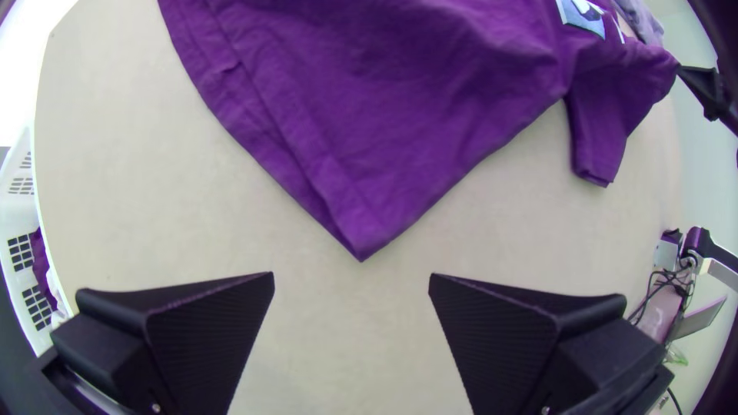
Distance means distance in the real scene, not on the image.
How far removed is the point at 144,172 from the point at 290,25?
156mm

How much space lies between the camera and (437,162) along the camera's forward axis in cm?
17.3

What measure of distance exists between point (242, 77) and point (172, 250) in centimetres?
14.0

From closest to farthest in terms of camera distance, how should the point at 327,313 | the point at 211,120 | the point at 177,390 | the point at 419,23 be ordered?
the point at 177,390
the point at 419,23
the point at 211,120
the point at 327,313

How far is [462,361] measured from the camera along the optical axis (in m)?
0.078

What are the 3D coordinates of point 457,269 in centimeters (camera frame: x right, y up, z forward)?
(8.3, -4.4, 19.1)

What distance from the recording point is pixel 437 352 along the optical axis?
0.200 metres

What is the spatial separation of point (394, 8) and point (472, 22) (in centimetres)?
5.2

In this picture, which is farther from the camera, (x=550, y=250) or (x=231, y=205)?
(x=550, y=250)

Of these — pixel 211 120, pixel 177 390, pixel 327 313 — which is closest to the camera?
pixel 177 390

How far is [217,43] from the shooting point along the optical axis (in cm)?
14.7

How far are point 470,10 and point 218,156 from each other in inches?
7.99

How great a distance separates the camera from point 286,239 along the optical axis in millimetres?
178

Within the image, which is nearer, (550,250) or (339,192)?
(339,192)

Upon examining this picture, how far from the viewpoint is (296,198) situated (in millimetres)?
170

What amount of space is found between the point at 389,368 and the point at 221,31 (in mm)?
302

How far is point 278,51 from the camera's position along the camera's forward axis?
0.492ft

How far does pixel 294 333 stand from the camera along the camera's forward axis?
18.8 centimetres

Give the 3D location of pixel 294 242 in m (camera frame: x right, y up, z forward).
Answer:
(-0.038, -0.020, 0.178)

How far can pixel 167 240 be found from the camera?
0.171m

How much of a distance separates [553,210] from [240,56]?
0.288 meters

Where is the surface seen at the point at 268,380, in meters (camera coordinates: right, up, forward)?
(-0.072, -0.149, 0.193)

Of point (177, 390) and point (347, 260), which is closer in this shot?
point (177, 390)
